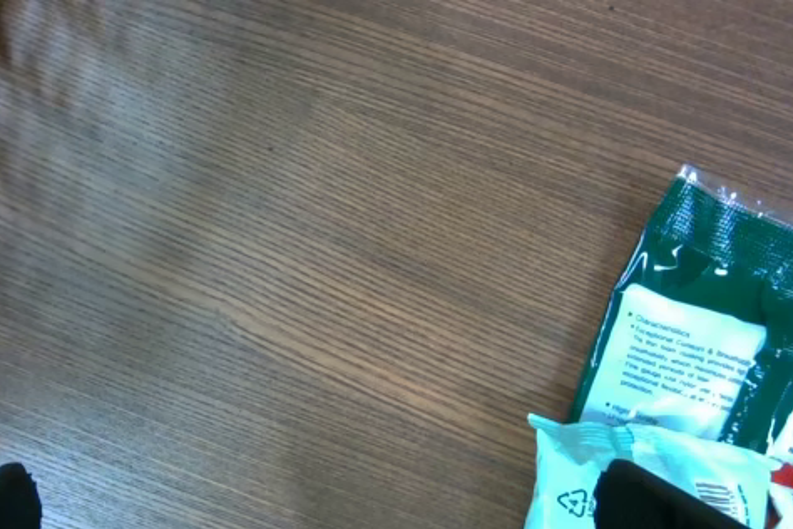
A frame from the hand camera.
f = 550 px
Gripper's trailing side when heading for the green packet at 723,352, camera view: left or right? left
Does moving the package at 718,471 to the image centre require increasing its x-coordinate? no
